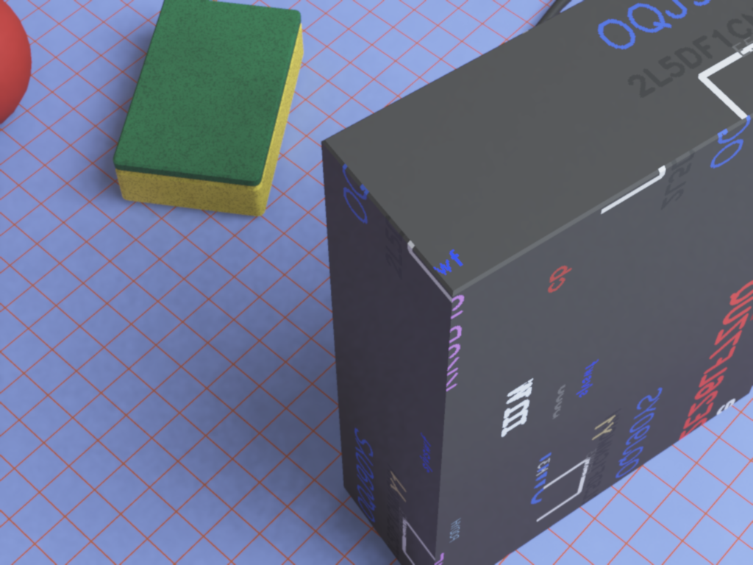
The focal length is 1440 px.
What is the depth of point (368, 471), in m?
0.51
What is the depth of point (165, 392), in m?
0.58
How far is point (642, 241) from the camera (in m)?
0.40
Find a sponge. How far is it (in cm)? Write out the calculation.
Location: (211, 107)
Edges: (136, 86), (286, 123)
Size in pixels = √((286 − 136)² + (123 − 86)²) = 154 px
Physical size ≈ 6.8 cm
Distance from the camera = focal length × physical size / size in pixels = 1440 × 6.8 / 154 = 63.6 cm
